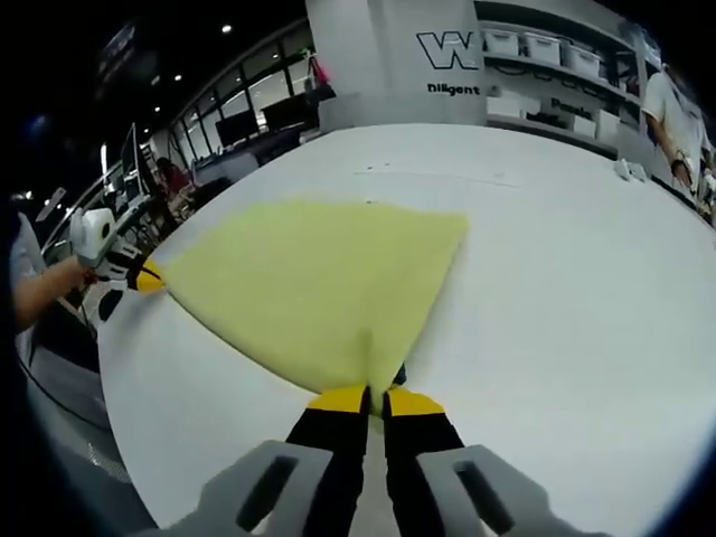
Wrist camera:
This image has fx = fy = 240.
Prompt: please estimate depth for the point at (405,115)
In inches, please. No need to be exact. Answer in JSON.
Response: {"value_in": 39}

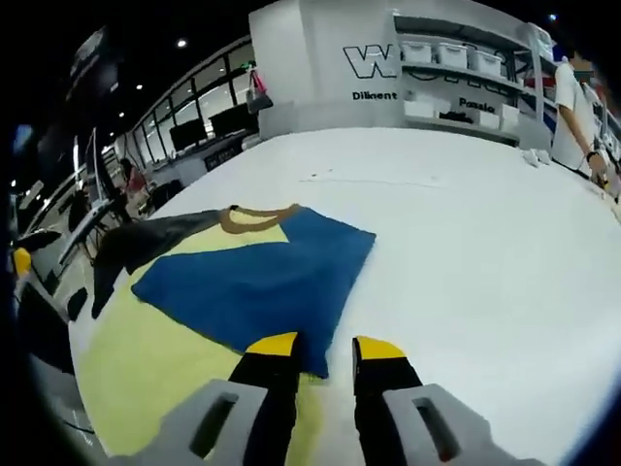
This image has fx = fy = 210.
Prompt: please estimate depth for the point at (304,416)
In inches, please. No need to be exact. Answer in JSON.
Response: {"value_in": 4}

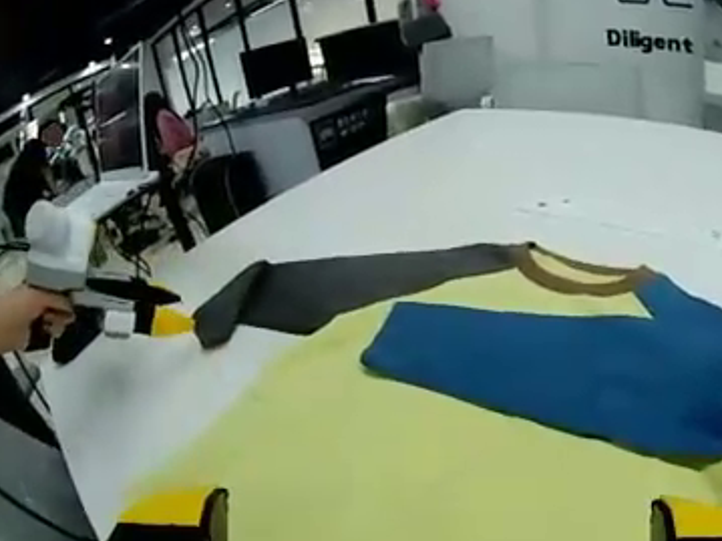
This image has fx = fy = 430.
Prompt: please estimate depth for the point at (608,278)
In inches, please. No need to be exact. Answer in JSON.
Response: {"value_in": 14}

